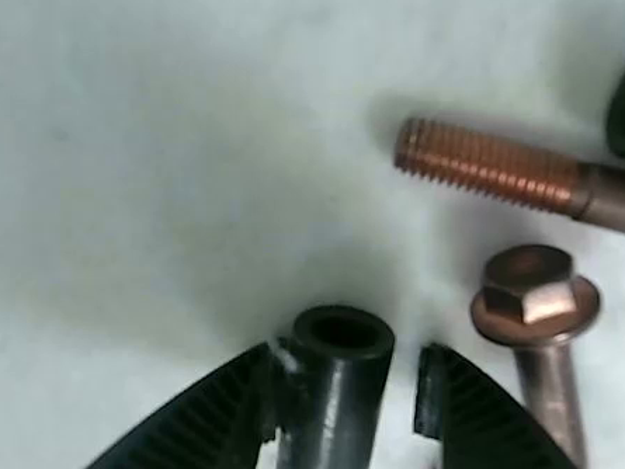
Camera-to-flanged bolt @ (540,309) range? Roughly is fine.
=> ~0.10 m
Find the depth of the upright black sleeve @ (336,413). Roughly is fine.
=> ~0.11 m
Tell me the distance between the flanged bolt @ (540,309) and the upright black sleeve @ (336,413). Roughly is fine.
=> ~0.04 m
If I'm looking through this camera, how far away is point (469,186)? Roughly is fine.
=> ~0.10 m
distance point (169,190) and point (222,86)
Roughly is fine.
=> ~0.02 m
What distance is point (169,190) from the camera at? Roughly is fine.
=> ~0.11 m
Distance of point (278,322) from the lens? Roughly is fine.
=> ~0.12 m
